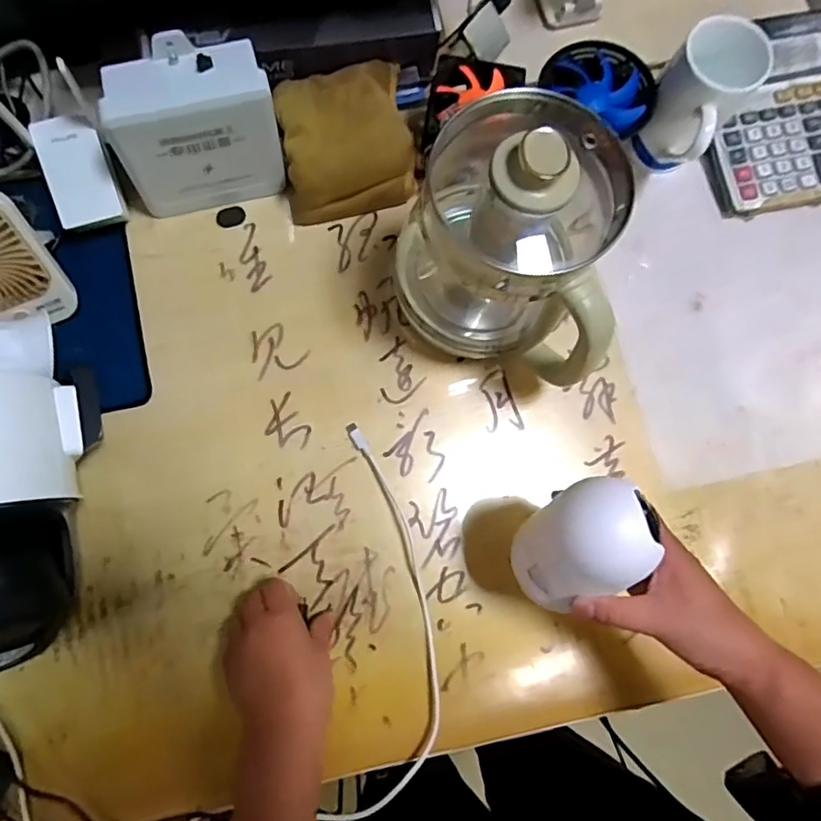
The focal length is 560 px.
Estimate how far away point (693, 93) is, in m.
0.480
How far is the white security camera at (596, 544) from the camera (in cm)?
38.7
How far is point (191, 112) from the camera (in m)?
0.458
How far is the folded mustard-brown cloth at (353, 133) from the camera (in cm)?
54.7
